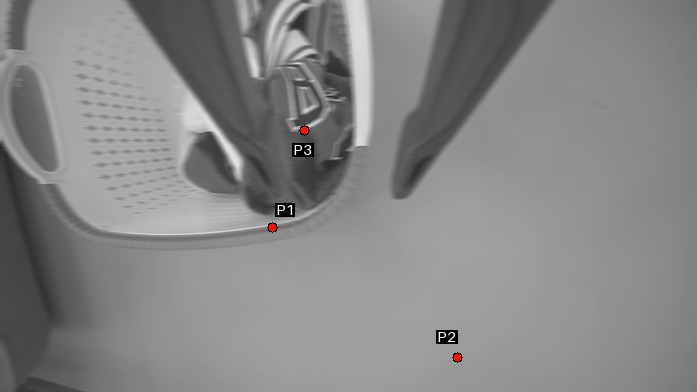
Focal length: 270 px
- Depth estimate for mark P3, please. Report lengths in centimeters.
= 15.6
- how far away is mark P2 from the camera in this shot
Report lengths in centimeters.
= 32.0
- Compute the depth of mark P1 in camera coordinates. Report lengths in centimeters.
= 18.1
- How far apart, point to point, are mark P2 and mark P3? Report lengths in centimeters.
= 32.3
